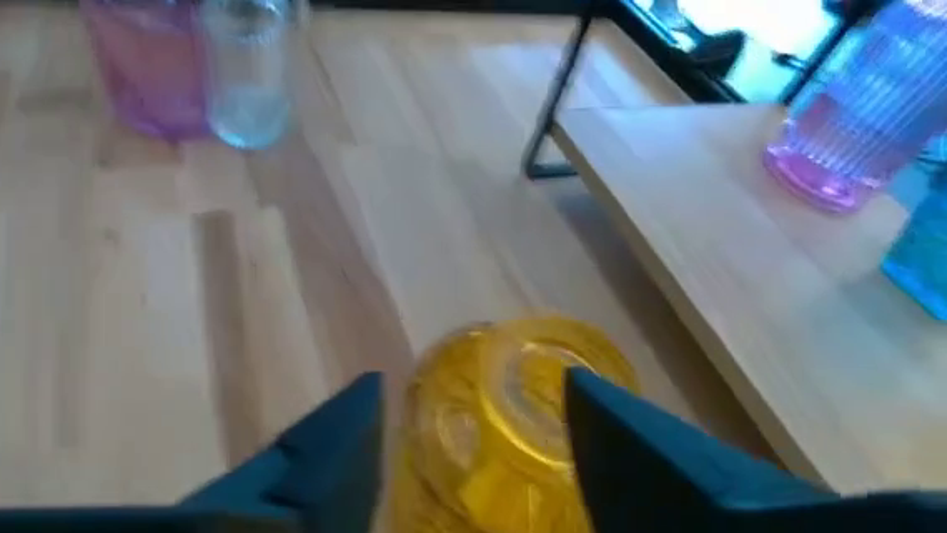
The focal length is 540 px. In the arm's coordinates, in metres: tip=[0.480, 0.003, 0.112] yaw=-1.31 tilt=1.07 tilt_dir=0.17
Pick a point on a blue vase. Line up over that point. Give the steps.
Blue vase: at (916, 260)
Going straight down, the gripper lands at: (434, 488)
Gap right in the image ~ 0.246 m
Gap up in the image ~ 0.130 m
Image right, in the arm's axes = (cos(yaw), sin(yaw)) = (cos(-1.31), sin(-1.31)) = (0.258, -0.966)
Image up, in the arm's axes = (-sin(yaw), cos(yaw)) = (0.966, 0.258)
Move = gap right * image right + gap up * image up = 0.246 * (0.258, -0.966) + 0.130 * (0.966, 0.258) = (0.189, -0.204) m
Target = tip + move = (0.480, 0.003) + (0.189, -0.204) = (0.669, -0.201) m
Distance to move = sqrt(0.189**2 + (-0.204)**2) = 0.278 m
Lined up to begin with (within 0.02 m)? 0.278 >= 0.02, so no
